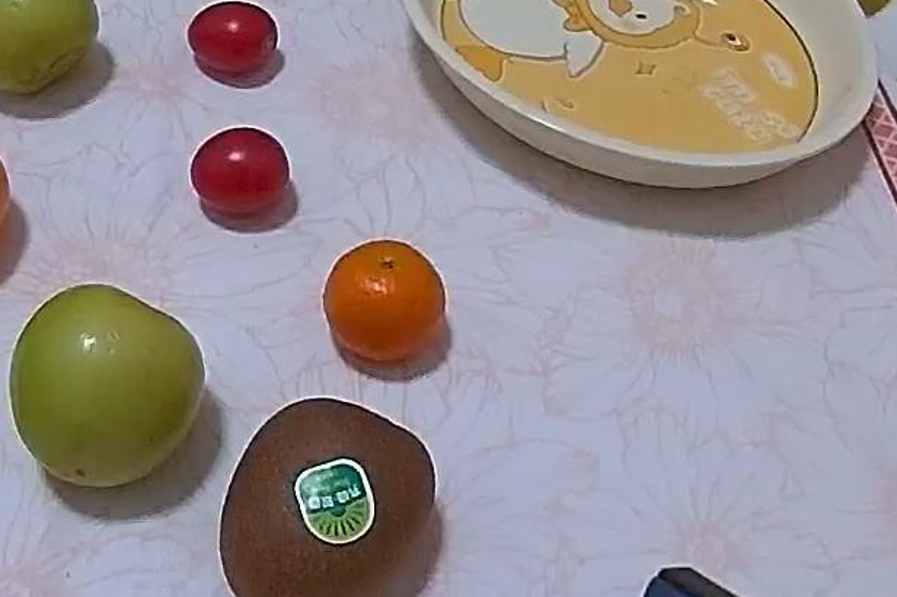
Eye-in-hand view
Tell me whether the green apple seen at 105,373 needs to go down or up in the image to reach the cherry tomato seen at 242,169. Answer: up
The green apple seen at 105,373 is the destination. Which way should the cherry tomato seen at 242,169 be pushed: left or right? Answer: left
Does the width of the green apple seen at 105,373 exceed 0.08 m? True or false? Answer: false
